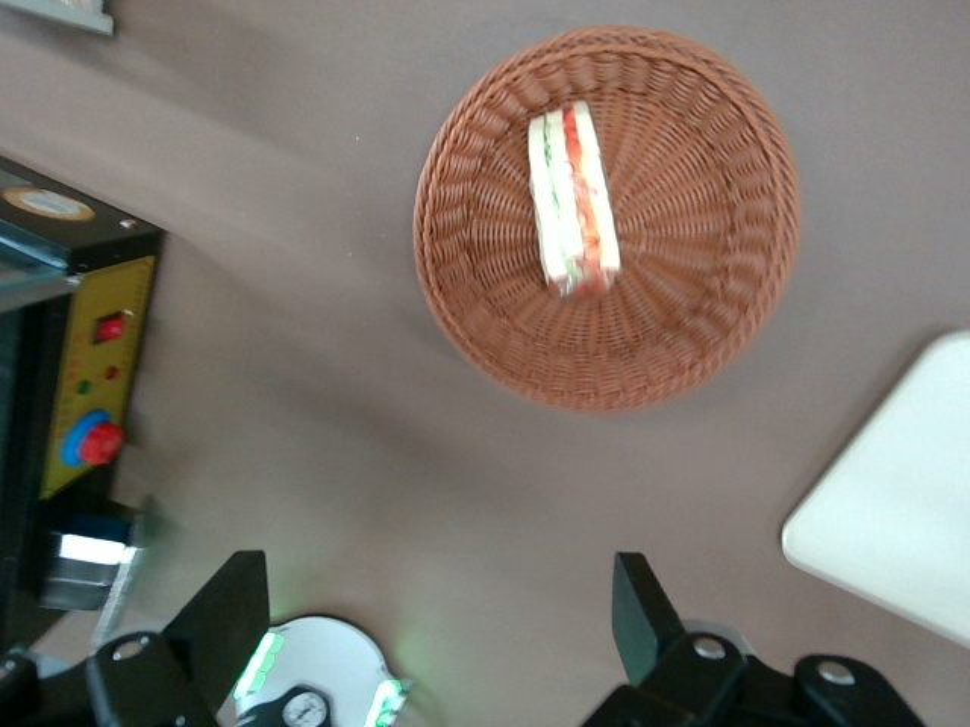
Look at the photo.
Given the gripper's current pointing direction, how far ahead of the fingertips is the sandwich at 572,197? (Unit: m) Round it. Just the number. 0.27
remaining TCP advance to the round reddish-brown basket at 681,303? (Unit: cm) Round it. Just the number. 36
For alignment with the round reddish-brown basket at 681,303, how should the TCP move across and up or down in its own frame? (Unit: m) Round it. 0.18 to the right / 0.05 up
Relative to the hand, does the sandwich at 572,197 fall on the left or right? right
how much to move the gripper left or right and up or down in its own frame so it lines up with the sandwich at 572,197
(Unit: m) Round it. 0.07 to the right / 0.13 up
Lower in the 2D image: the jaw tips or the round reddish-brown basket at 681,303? the jaw tips
